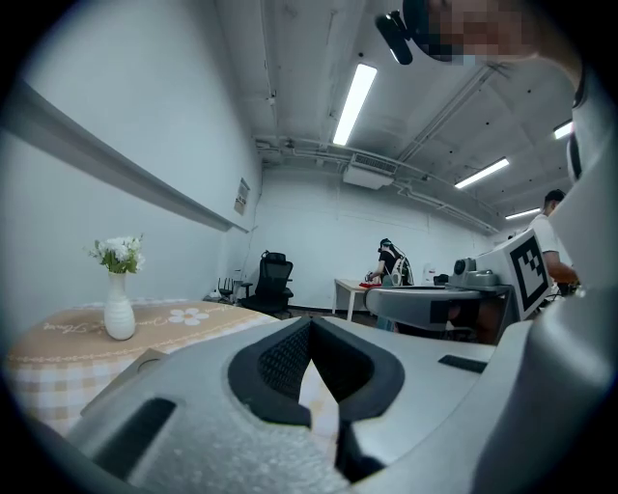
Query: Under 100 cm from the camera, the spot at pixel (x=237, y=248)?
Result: no
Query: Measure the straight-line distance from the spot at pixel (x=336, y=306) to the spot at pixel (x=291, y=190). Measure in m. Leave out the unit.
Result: 2.659
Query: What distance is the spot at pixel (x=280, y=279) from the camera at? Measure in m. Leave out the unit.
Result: 2.036
